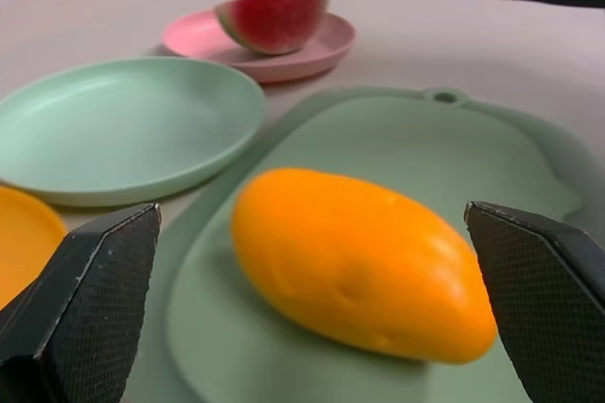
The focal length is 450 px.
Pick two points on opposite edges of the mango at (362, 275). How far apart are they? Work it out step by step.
Real size ≈ 6.0 cm
Edge pixels: (341, 342), (391, 191)
Size in pixels = √((391 − 341)² + (342 − 191)²) = 159 px
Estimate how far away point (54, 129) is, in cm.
32.9
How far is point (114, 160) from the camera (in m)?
0.29
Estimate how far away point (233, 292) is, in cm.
19.7
